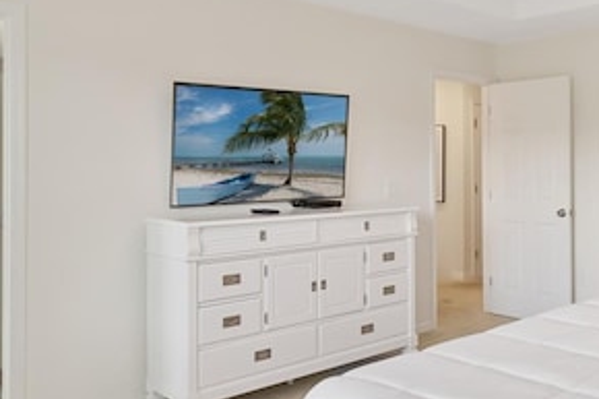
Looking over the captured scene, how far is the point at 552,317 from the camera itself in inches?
103

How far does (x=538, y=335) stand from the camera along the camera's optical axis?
2346 millimetres

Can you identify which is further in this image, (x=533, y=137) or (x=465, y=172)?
(x=465, y=172)

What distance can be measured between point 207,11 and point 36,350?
6.53 feet

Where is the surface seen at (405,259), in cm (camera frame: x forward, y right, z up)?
(419, 70, -39)

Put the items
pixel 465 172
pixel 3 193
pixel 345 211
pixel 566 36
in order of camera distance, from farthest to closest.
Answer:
1. pixel 465 172
2. pixel 566 36
3. pixel 345 211
4. pixel 3 193

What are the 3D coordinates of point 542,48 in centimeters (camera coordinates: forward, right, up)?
(515, 200, 124)

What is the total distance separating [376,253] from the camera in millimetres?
4033

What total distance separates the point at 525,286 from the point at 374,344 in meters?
1.83

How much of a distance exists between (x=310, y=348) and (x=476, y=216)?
417cm

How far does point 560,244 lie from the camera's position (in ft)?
16.3

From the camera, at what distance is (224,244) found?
3381 mm

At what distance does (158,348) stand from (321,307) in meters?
0.90

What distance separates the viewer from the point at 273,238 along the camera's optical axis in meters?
3.57

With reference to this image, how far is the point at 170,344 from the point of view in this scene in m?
3.42

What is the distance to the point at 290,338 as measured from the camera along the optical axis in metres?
3.64

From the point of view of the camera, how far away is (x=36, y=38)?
326 cm

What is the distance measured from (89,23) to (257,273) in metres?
1.52

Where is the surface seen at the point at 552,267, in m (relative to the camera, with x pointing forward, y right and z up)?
(5.02, 2.02, -0.54)

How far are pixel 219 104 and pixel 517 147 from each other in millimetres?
2673

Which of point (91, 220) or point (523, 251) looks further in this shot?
point (523, 251)

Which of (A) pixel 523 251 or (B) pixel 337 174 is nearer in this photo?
(B) pixel 337 174

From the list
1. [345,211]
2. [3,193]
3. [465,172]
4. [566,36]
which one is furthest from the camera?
[465,172]
